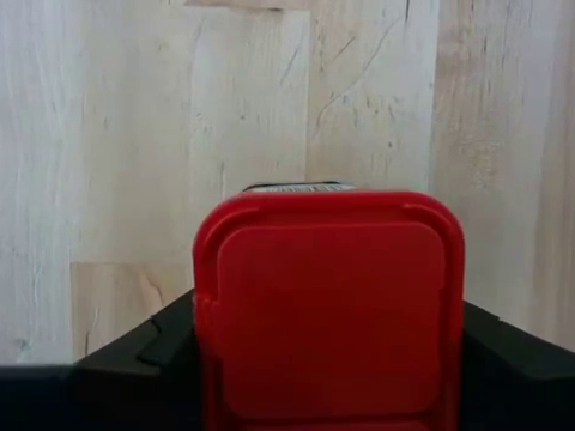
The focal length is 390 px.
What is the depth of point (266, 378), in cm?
7.1
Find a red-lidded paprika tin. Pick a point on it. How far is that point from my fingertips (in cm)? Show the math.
Where the fingertips would meet: at (313, 287), depth: about 11.0 cm
Red-lidded paprika tin: at (328, 263), depth: about 6.8 cm
Forward = object depth - fingertip depth = 6.8 - 11.0 = -4.2 cm
Right of the fingertips: about -0.1 cm
Down from the fingertips: about -1.1 cm
Total distance = sqrt(forward^2 + right^2 + down^2) = sqrt((-4.2)^2 + (-0.1)^2 + (-1.1)^2) = 4.3 cm
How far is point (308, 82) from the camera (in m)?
0.139
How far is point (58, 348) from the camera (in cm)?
14.8
